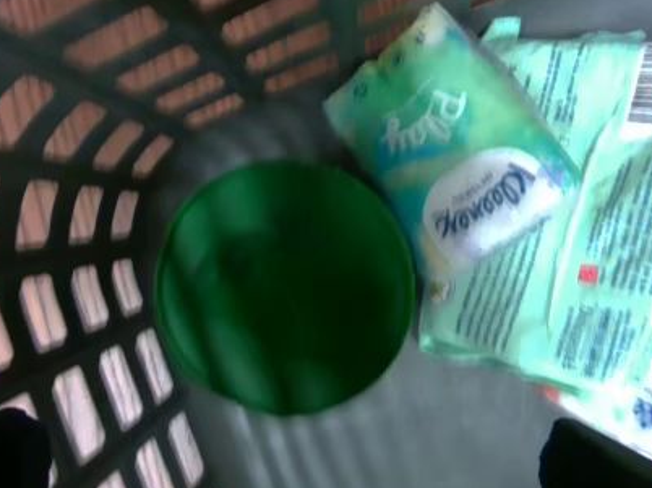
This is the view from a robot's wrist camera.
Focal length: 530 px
- Looking at the gripper, is the teal packet at (x=555, y=312) off to its left or its right?
- right
- How far past the fingertips, in the pointing direction, is the teal packet at (x=555, y=312)? Measure in centimeters.
- 6.8cm
